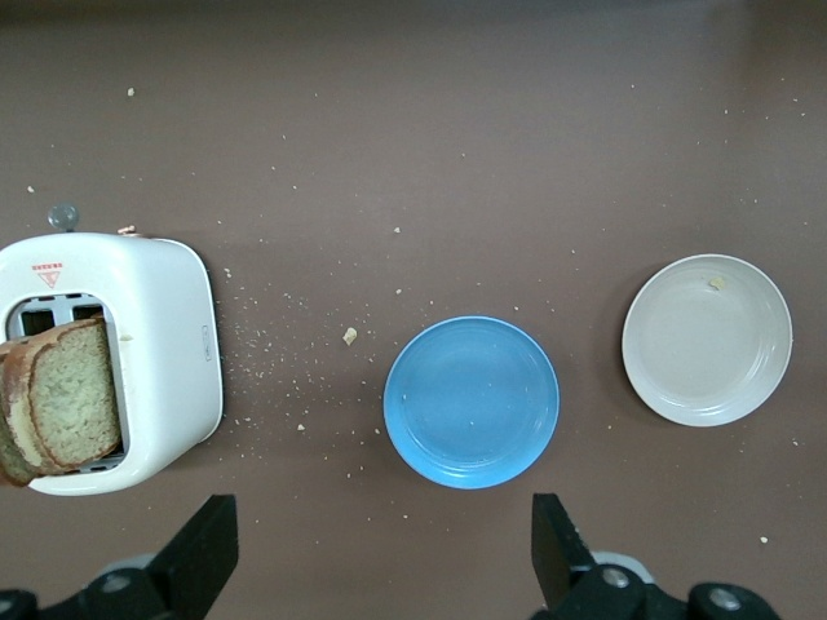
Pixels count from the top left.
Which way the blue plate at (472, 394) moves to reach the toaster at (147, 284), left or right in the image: left.
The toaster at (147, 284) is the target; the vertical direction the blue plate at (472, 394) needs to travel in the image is up.
